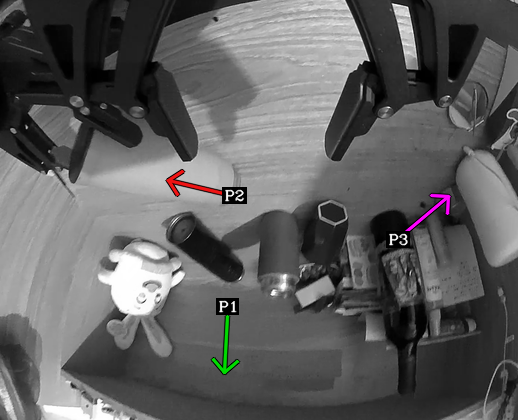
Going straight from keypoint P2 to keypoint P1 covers 438 millimetres.
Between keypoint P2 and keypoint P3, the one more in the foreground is keypoint P2.
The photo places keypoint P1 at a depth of 399 millimetres.
